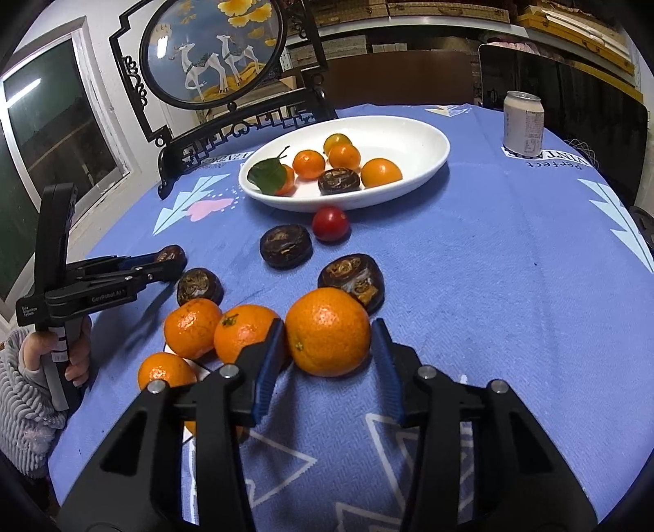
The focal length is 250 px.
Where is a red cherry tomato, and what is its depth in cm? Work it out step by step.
Pixel: (330, 226)
Edge pixels: (312, 224), (349, 224)
Size in the image = 349 - 312 = 37 px
True size ≈ 3.0 cm
Distance from the camera = focal length × true size / size in the image = 250 × 3.0 / 37 = 20.3 cm
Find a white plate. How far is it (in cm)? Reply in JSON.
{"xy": [414, 145], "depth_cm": 29.4}
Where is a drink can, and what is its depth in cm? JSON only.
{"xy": [521, 119], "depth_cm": 21.8}
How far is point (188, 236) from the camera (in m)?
0.278
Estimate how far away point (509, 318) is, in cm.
12.2
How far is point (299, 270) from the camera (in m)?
0.195
